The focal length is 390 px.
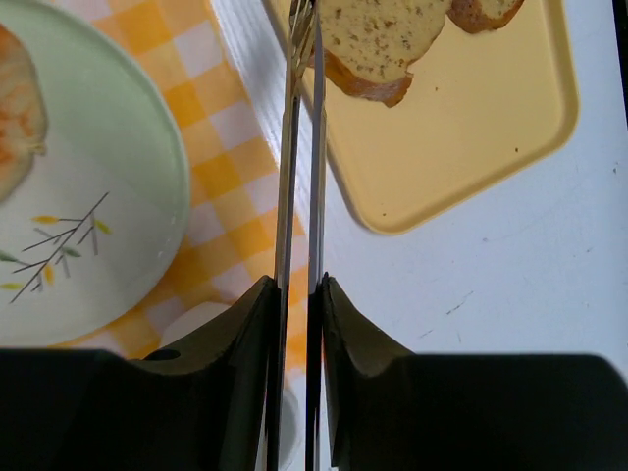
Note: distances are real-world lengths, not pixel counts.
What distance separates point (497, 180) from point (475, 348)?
16.6 cm

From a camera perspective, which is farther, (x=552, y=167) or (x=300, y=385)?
(x=552, y=167)

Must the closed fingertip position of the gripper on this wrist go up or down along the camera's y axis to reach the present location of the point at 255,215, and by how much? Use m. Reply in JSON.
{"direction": "up", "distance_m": 0.035}

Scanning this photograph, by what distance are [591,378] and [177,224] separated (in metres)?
0.26

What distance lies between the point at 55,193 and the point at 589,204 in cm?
45.3

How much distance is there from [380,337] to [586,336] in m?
0.44

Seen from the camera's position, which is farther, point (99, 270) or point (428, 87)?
point (428, 87)

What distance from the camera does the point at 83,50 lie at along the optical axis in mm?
224

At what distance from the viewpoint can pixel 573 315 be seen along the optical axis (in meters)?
0.41

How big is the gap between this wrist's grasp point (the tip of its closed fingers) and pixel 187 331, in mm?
141

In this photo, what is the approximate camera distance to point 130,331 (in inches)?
10.67

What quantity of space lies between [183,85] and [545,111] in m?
0.30

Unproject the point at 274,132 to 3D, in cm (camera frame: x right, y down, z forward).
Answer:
(-2.8, -7.7, 27.3)

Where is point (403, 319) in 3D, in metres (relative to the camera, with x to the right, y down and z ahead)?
(0.080, 0.070, 0.343)

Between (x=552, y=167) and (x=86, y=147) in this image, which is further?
(x=552, y=167)

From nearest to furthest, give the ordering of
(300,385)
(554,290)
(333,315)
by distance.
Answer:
(333,315), (300,385), (554,290)

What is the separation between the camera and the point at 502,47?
1.001 feet

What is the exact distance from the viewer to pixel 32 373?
0.03m

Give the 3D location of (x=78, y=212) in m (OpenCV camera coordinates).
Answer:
(-0.150, -0.018, 0.242)

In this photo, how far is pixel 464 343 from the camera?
14.58 inches

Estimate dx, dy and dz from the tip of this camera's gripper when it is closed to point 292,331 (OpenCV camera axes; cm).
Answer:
(-1.1, 5.5, 15.7)

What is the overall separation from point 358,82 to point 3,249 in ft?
0.82

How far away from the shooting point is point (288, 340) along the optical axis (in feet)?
1.01

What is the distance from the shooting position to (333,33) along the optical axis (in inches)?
9.58

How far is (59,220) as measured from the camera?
24.0 cm

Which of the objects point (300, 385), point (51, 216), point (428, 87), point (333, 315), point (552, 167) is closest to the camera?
point (333, 315)

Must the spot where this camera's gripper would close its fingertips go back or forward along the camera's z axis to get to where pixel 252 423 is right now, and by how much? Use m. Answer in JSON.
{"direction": "back", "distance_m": 0.045}
